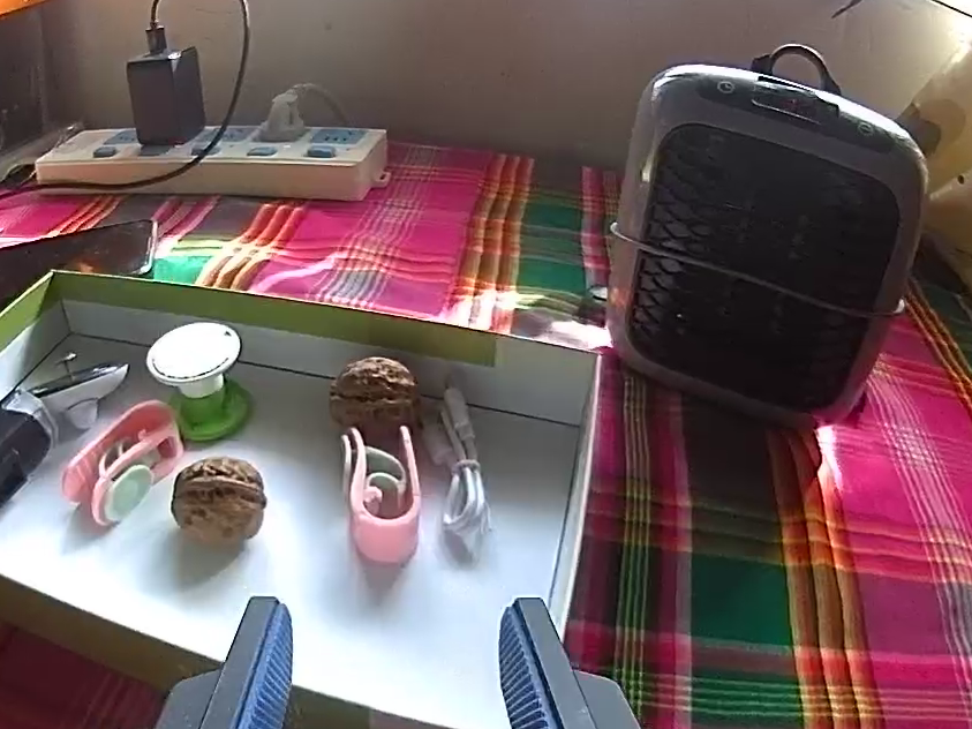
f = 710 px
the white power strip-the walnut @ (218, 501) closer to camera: walnut
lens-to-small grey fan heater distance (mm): 216
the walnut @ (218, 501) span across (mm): 30
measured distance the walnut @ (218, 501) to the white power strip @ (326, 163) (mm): 280
